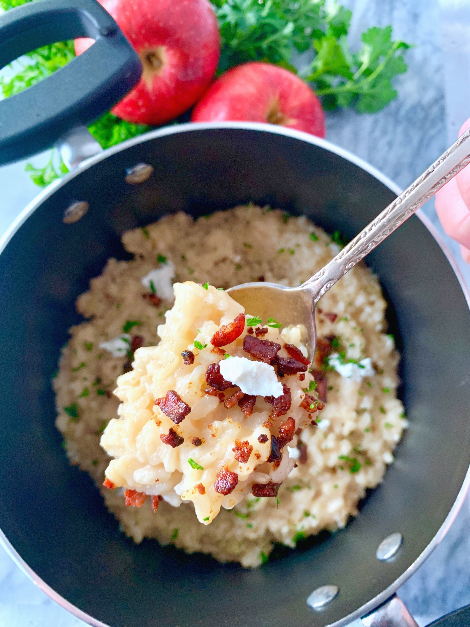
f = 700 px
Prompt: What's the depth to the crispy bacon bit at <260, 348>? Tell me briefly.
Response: Measured from the camera, the crispy bacon bit at <260, 348> is 26.5 centimetres away.

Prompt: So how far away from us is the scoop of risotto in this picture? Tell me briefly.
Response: The camera is separated from the scoop of risotto by 26.5 centimetres.

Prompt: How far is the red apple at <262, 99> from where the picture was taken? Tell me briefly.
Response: Looking through the camera, the red apple at <262, 99> is about 34.4 centimetres away.

